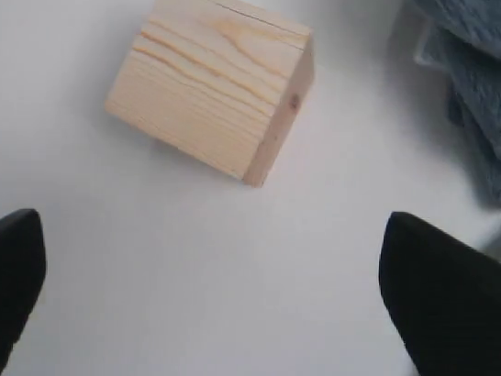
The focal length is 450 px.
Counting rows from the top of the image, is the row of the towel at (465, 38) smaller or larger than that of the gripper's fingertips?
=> The row number is smaller for the towel at (465, 38).
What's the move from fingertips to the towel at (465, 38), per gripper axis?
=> The move is 0.110 metres right, 0.046 metres up and 0.096 metres forward.
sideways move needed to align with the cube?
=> Best guess: 0.003 metres right.
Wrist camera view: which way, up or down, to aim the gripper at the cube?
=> That's a move up.
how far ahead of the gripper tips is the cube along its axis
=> 0.107 metres forward.
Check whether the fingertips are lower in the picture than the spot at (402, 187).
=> Yes.
